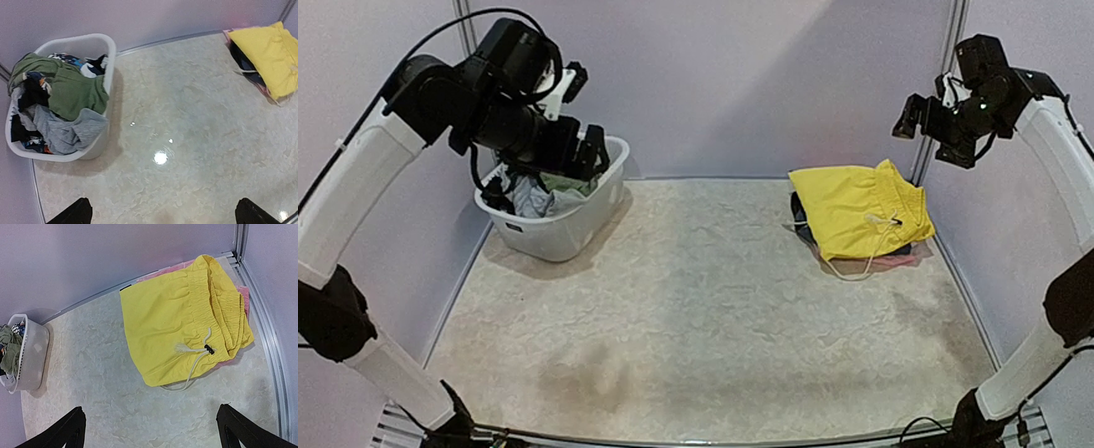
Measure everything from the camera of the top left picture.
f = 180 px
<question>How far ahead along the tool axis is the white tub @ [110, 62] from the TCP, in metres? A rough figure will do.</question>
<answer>That'd be 0.34 m.</answer>
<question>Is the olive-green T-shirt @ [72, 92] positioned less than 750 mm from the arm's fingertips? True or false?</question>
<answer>True</answer>
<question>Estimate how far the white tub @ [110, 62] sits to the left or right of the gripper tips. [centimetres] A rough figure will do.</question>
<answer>12 cm left.</answer>
